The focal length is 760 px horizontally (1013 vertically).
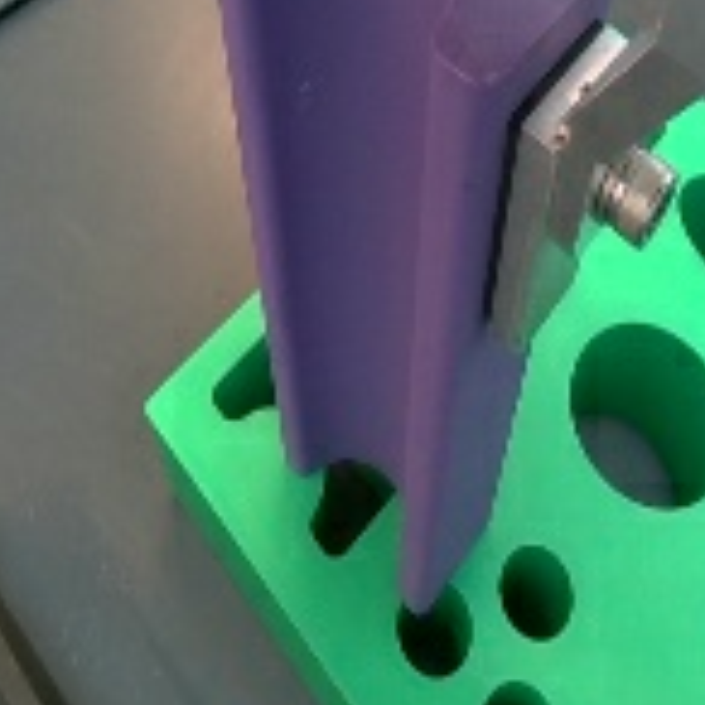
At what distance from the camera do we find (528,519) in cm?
23.1

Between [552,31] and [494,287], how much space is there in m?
0.039

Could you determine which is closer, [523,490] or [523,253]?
[523,253]

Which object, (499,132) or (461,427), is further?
(461,427)

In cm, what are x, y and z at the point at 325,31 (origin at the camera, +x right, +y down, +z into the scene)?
(-0.5, -4.4, 13.6)

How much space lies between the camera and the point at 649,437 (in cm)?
29.2

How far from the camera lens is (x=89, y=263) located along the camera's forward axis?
32.9 cm

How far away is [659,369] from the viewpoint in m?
0.270

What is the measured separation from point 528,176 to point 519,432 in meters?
0.137

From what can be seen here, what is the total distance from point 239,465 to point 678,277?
0.162 m

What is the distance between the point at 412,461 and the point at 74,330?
199 millimetres

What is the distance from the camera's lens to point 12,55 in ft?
1.250

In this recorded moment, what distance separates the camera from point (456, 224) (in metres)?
0.118

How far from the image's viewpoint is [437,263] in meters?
0.125

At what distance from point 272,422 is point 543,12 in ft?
0.516

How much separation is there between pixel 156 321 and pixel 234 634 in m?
0.107

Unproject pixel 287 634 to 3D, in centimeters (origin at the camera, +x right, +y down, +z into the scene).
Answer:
(-2.0, 6.7, 23.9)

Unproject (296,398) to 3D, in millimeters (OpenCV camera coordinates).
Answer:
(-15, 9, 209)

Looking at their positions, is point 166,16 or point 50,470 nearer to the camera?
point 50,470

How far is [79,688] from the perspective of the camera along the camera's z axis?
0.258 metres

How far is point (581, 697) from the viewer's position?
0.689ft

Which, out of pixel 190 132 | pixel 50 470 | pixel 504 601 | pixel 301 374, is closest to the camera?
pixel 301 374

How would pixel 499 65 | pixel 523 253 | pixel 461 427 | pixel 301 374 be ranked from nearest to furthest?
pixel 499 65 → pixel 523 253 → pixel 461 427 → pixel 301 374
